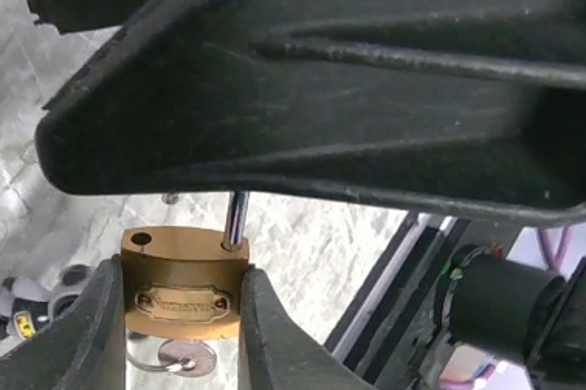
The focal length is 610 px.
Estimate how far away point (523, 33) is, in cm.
7.8
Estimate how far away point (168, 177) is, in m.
0.088
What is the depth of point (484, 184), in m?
0.090
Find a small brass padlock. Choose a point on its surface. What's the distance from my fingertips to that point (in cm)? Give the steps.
Where the fingertips would meet: pixel (194, 280), depth ≈ 14.9 cm
Small brass padlock: pixel (183, 277), depth ≈ 14.0 cm
Forward = object depth - fingertip depth = 14.0 - 14.9 = -0.9 cm
Right of the fingertips ≈ -0.2 cm
Down from the fingertips ≈ -0.2 cm
Total distance = sqrt(forward^2 + right^2 + down^2) = sqrt((-0.9)^2 + (-0.2)^2 + (-0.2)^2) = 0.9 cm
